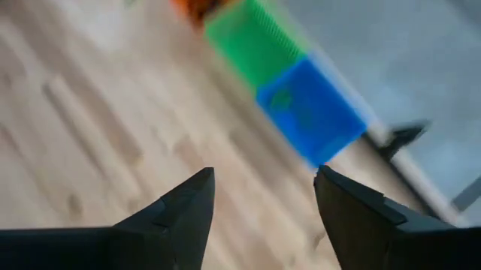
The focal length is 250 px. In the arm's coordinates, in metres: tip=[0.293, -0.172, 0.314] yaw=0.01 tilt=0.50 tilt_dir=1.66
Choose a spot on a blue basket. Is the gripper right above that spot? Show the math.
Blue basket: at (310, 112)
Going straight down, the gripper lands at: (259, 172)
Gap right in the picture ≈ 0.090 m
Gap up in the picture ≈ 0.107 m
Picture right, in the arm's axes = (cos(yaw), sin(yaw)) = (cos(0.01), sin(0.01)) = (1.000, 0.010)
Picture up, in the arm's axes = (-sin(yaw), cos(yaw)) = (-0.010, 1.000)
Move = gap right × picture right + gap up × picture up = 0.090 × (1.000, 0.010) + 0.107 × (-0.010, 1.000) = (0.089, 0.108) m
Target = tip + move = (0.293, -0.172) + (0.089, 0.108) = (0.382, -0.064) m
Distance to move = √(0.089² + 0.108²) = 0.140 m
Lined up (within 0.02 m)? 0.140 ≥ 0.02, so no
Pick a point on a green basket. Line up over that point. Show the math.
Green basket: at (246, 36)
Going straight down, the gripper lands at: (259, 172)
Gap right in the picture ≈ -0.023 m
Gap up in the picture ≈ 0.252 m
Picture right, in the arm's axes = (cos(yaw), sin(yaw)) = (cos(0.01), sin(0.01)) = (1.000, 0.010)
Picture up, in the arm's axes = (-sin(yaw), cos(yaw)) = (-0.010, 1.000)
Move = gap right × picture right + gap up × picture up = -0.023 × (1.000, 0.010) + 0.252 × (-0.010, 1.000) = (-0.026, 0.252) m
Target = tip + move = (0.293, -0.172) + (-0.026, 0.252) = (0.267, 0.080) m
Distance to move = √((-0.026)² + 0.252²) = 0.253 m
Lined up before the move (within 0.02 m)? 0.253 ≥ 0.02, so no
